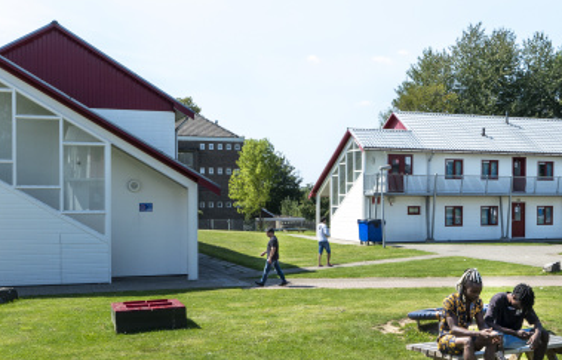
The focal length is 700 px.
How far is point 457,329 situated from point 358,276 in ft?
48.0

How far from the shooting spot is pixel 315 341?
10.8 metres

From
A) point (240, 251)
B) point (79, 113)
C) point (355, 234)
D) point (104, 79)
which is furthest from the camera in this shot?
point (355, 234)

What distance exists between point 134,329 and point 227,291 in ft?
19.4

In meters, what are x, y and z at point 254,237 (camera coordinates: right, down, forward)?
(-1.54, 3.44, 41.37)

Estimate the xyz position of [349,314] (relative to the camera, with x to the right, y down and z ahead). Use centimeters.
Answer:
(128, 254, 1292)

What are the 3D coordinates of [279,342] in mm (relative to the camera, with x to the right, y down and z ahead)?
(-19, 2535, 10748)

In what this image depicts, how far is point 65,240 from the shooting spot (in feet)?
62.9

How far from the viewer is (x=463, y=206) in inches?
1647

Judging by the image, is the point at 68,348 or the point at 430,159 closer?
the point at 68,348

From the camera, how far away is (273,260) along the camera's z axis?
19.0 metres

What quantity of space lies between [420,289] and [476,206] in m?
26.3

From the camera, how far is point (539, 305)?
1381cm

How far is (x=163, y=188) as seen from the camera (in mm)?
21232

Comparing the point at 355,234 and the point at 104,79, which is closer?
the point at 104,79

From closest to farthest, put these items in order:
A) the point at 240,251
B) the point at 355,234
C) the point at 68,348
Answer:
the point at 68,348, the point at 240,251, the point at 355,234

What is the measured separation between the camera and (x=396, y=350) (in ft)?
33.2

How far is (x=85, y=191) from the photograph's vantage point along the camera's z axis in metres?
19.5

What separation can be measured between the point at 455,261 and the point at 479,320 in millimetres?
18773

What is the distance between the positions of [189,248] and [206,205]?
55.0 metres

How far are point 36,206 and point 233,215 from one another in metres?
57.6

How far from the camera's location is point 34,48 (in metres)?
23.8
